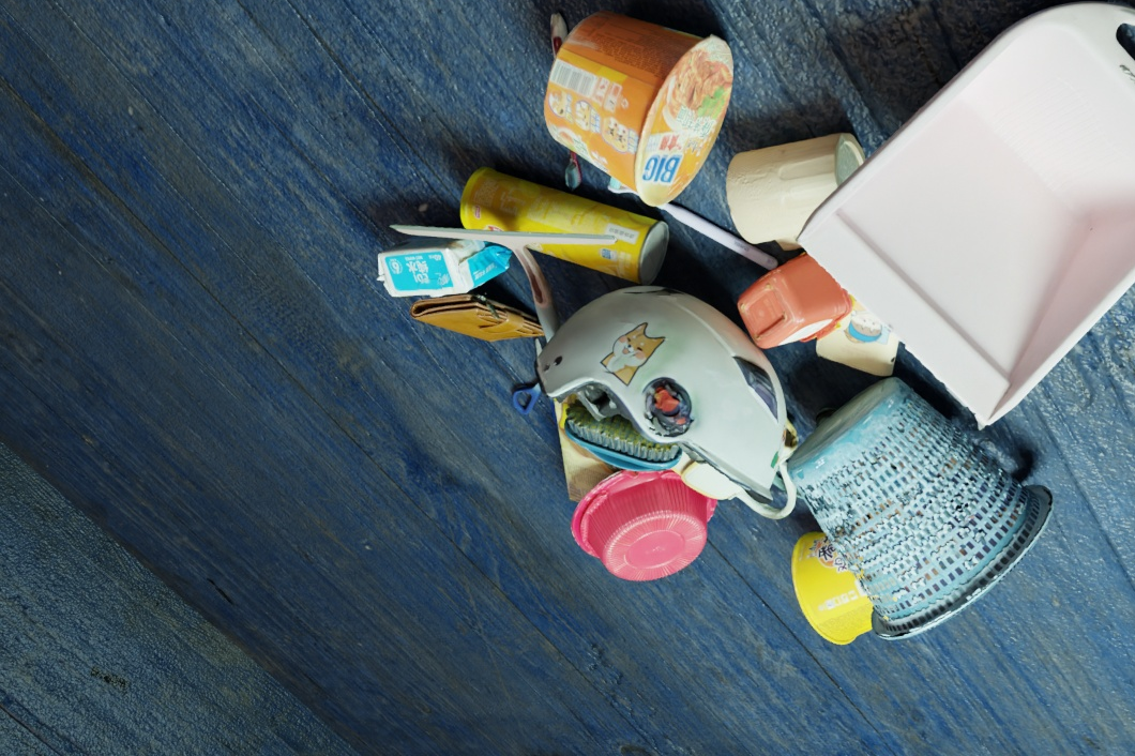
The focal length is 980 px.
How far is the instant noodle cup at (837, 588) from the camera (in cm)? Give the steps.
Edge pixels: (795, 543), (856, 637)
Physical span parallel to the image plane ≈ 13.3 cm
Span in the image = √((856 - 795)² + (637 - 543)²) = 112 px
Depth = focal length · physical span / span in the image = 980 · 13.3 / 112 = 116.4 cm
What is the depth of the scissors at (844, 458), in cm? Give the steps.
Edge pixels: (867, 391), (866, 525)
Physical span parallel to the image plane ≈ 15.5 cm
Span in the image = √((867 - 866)² + (525 - 391)²) = 134 px
Depth = focal length · physical span / span in the image = 980 · 15.5 / 134 = 113.4 cm
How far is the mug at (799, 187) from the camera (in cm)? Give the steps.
Edge pixels: (730, 162), (863, 162)
Physical span parallel to the image plane ≈ 12.0 cm
Span in the image = 863 - 730 = 133 px
Depth = focal length · physical span / span in the image = 980 · 12.0 / 133 = 88.4 cm
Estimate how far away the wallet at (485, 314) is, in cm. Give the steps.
Edge pixels: (418, 300), (543, 336)
Physical span parallel to the image plane ≈ 15.4 cm
Span in the image = √((543 - 418)² + (336 - 300)²) = 130 px
Depth = focal length · physical span / span in the image = 980 · 15.4 / 130 = 116.1 cm
